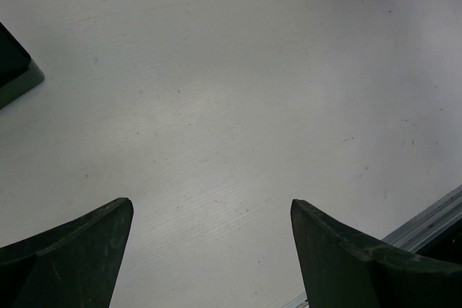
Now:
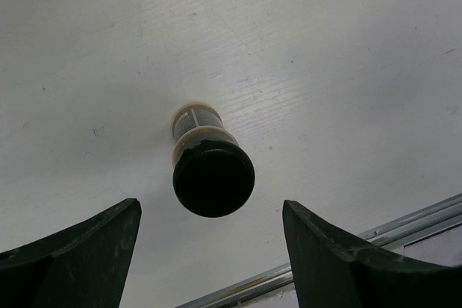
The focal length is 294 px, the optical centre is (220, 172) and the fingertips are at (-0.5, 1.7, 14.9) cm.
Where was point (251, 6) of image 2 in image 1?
[224, 119]
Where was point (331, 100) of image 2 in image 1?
[282, 174]
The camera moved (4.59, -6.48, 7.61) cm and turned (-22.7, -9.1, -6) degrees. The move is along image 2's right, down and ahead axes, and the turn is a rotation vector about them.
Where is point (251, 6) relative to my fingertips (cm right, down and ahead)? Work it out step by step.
In image 1: (224, 119)
Lens distortion: small
With the camera's turn undone = (224, 119) rotated by (22.7, 9.1, 6) degrees = (290, -17)
Parallax in x = 290 - 251 = 39 px
Pixels from centre = 290 - 220 = 70 px
Depth = (focal length * move right - pixels from centre * move ahead) / parallax = (294 * 4.59 - 70 * 7.61) / 39 = (1349.46 - 532.7) / 39 = 816.76 / 39 = 20.9 cm
Right of the camera ~ 2.2 cm
Down from the camera ~ -12.0 cm
Offset = (right, down, depth) - fingertips = (2.2, -12.0, 20.9) - (-0.5, 1.7, 14.9) = (2.7, -13.7, 6.0) cm
Would closing now pinch that exact spot? no
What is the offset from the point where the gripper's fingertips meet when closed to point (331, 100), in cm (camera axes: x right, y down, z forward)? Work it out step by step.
In image 1: (282, 174)
Lens distortion: small
With the camera's turn undone = (282, 174) rotated by (22.7, 9.1, 6) degrees = (347, 59)
Parallax in y = 59 - 100 = -41 px
Pixels from centre = 59 - 172 = -113 px
Depth = (focal length * move down - pixels from centre * move ahead) / parallax = (294 * (-6.48) - (-113) * 7.61) / (-41) = (-1905.12 - (-859.93)) / (-41) = -1045.19 / (-41) = 25.5 cm
Right of the camera ~ 9.8 cm
Down from the camera ~ -6.4 cm
Offset = (right, down, depth) - fingertips = (9.8, -6.4, 25.5) - (-0.5, 1.7, 14.9) = (10.3, -8.1, 10.6) cm
Would closing now pinch that exact spot? no
